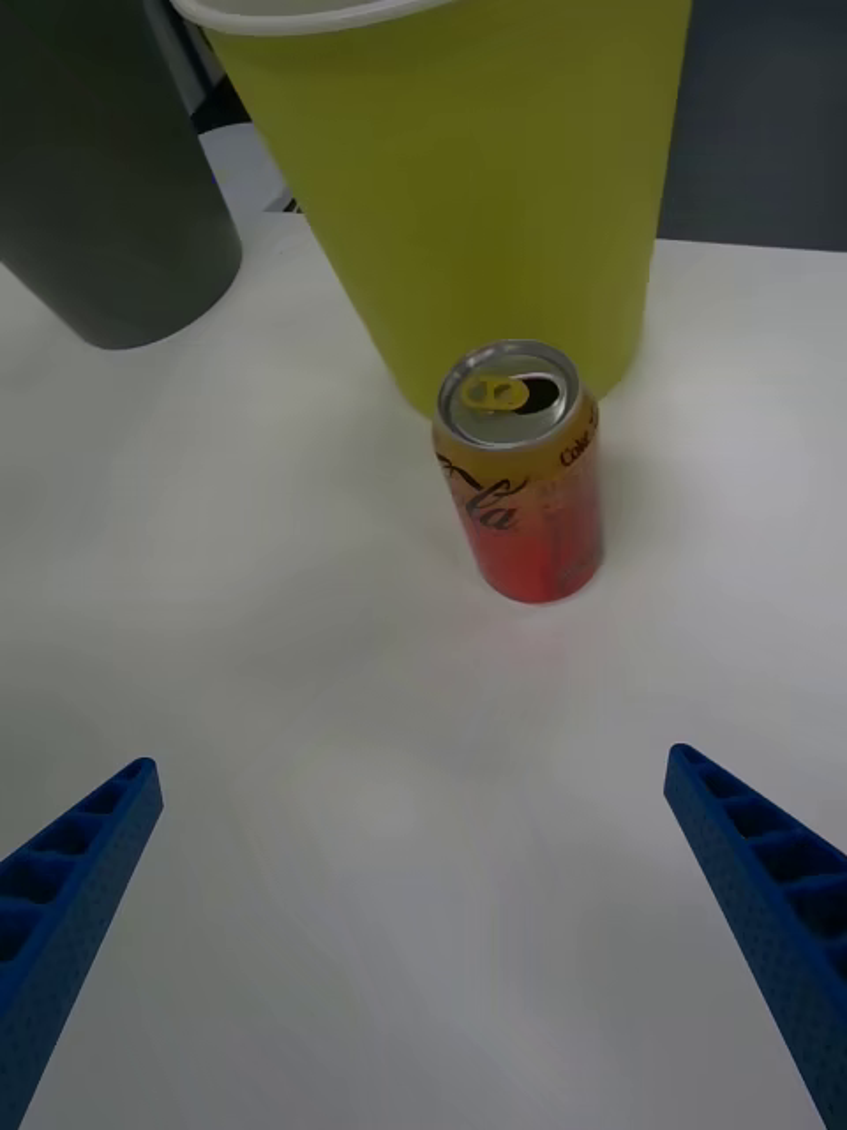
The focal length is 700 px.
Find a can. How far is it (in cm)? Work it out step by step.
Position in the image: (521, 475)
Edges: (444, 473), (597, 470)
Size in pixels = √((597 − 444)² + (473 − 470)²) = 153 px
Actual size ≈ 5.9 cm
Depth = focal length × actual size ÷ size in pixels = 700 × 5.9 ÷ 153 = 27.0 cm
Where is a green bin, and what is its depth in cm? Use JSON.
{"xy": [475, 179], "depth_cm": 25.7}
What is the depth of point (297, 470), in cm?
42.7
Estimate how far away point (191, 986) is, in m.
0.28
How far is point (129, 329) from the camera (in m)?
0.53
